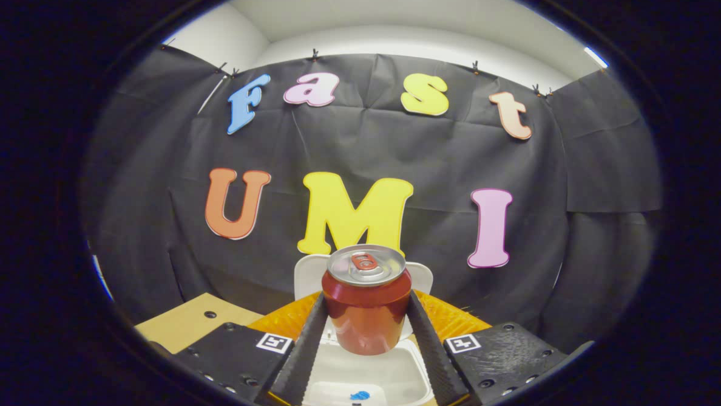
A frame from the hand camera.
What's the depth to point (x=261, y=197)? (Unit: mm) 627 millimetres.
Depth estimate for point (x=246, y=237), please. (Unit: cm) 60.7 centimetres.
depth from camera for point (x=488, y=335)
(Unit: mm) 52 millimetres.
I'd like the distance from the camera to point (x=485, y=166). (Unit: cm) 56.1 centimetres.
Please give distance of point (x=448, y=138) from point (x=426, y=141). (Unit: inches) 3.3 inches.
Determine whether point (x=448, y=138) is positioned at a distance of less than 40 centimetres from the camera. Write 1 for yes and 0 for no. 0
